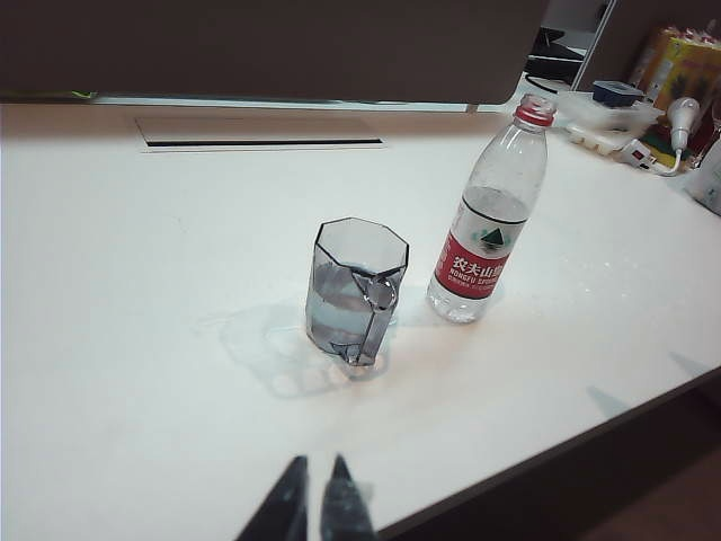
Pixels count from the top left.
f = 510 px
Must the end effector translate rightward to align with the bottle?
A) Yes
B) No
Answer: A
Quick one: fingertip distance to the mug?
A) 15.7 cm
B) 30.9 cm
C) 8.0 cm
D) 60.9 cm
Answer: B
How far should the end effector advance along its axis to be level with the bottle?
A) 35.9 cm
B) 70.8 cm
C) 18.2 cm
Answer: A
